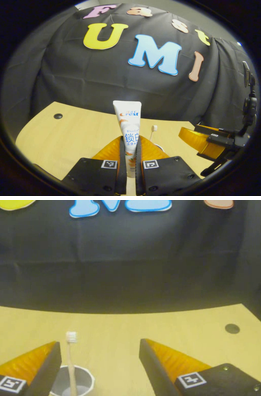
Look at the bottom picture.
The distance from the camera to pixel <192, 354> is 16 in.
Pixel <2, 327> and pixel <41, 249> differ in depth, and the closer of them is pixel <2, 327>.
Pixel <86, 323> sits 20 in from the camera.
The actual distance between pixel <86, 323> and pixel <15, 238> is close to 21 in.
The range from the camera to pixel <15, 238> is 21 in.
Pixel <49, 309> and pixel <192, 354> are 25 in apart.
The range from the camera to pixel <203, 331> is 19 in.
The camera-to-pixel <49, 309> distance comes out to 28 in.
